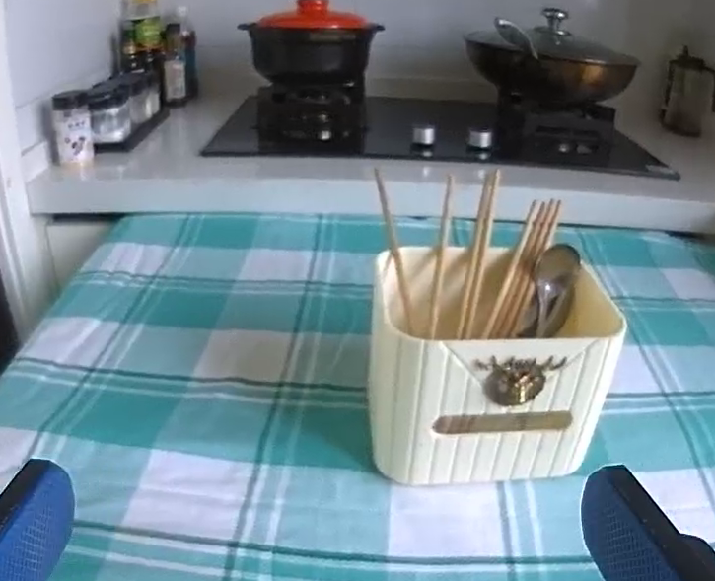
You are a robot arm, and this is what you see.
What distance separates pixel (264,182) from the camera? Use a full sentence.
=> The camera depth at pixel (264,182) is 78 cm.
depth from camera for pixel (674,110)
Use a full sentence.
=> The camera sees pixel (674,110) at a depth of 118 cm.
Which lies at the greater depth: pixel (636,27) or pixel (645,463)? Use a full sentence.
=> Of pixel (636,27) and pixel (645,463), the more distant from the viewpoint is pixel (636,27).
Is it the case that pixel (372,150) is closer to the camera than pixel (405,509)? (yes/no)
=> no
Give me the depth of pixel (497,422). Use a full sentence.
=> In camera coordinates, pixel (497,422) has a depth of 39 cm.
